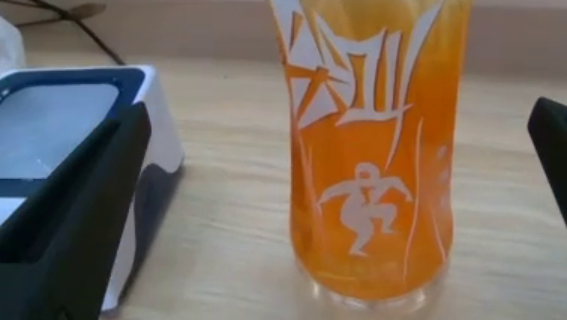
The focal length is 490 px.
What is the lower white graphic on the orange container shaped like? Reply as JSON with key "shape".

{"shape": "person"}

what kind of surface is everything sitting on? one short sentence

The things are on a light wood-grain surface.

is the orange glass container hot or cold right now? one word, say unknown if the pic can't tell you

Unknown

distance from camera to the orange bottle at <371, 123>?

150 mm

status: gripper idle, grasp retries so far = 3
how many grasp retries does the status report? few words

3 grasp retries

Tell me the distance between the camera and the spot at <32, 239>.

88 mm

